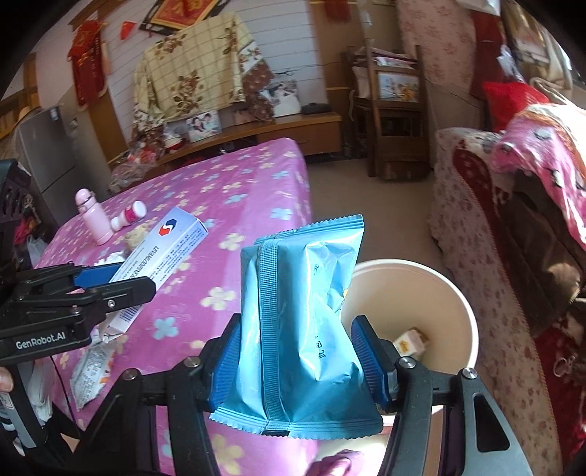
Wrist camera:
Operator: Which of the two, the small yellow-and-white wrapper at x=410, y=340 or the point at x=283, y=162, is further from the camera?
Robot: The point at x=283, y=162
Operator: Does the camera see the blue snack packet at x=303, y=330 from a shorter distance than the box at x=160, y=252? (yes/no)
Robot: Yes
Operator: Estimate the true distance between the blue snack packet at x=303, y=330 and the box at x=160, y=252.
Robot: 119 millimetres
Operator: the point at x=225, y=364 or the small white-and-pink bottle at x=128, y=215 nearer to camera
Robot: The point at x=225, y=364
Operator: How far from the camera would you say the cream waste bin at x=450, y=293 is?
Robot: 299 millimetres
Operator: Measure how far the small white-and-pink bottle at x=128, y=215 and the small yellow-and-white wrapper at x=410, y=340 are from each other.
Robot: 701 millimetres
